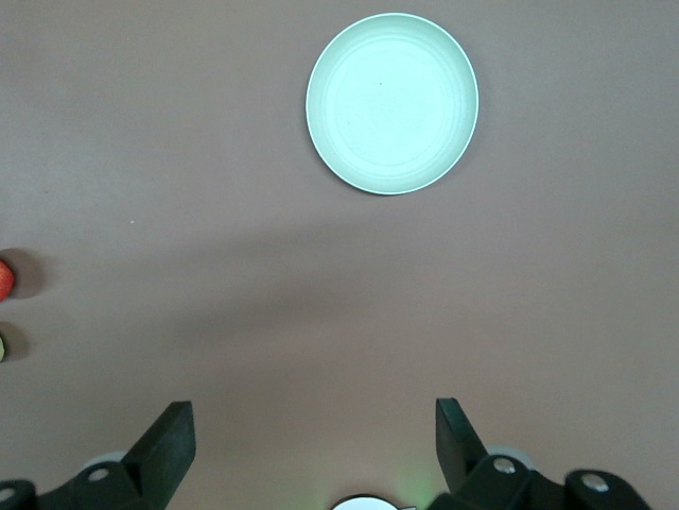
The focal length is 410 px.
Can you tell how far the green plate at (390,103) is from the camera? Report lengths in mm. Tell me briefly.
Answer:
Close to 550 mm.
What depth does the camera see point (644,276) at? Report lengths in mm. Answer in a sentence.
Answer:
That's 604 mm.
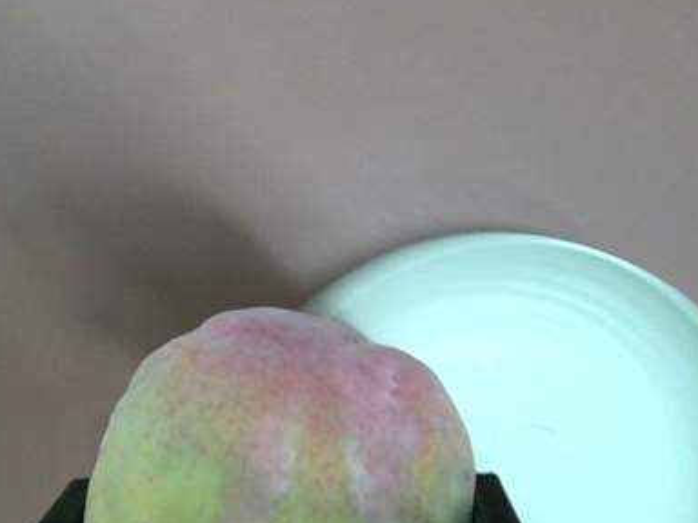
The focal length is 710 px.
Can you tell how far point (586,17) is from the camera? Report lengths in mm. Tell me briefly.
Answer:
Close to 307 mm.
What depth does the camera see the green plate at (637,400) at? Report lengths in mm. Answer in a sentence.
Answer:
That's 302 mm.
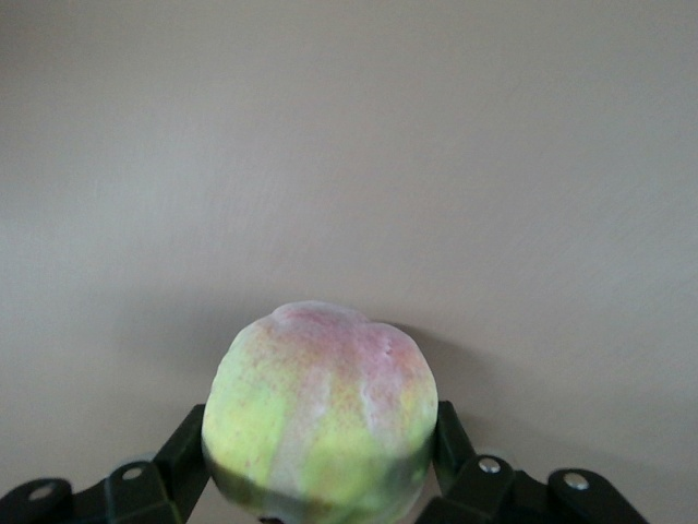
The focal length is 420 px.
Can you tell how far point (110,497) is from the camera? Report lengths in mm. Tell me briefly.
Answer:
Close to 100 mm.
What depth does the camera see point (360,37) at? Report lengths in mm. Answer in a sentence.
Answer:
That's 207 mm.
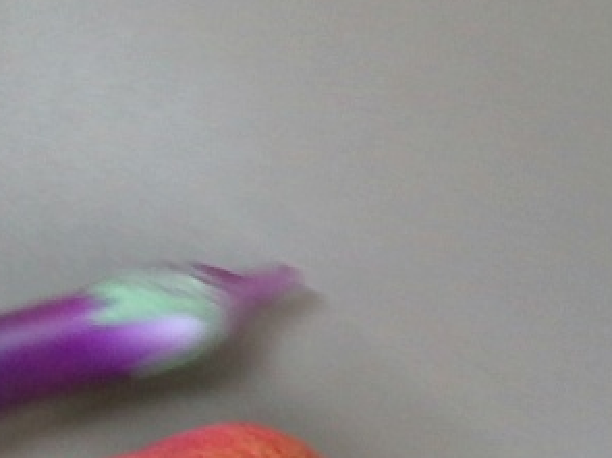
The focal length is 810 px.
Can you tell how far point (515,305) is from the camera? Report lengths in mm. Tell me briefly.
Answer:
Close to 287 mm.
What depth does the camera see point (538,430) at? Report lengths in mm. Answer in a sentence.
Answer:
That's 272 mm.
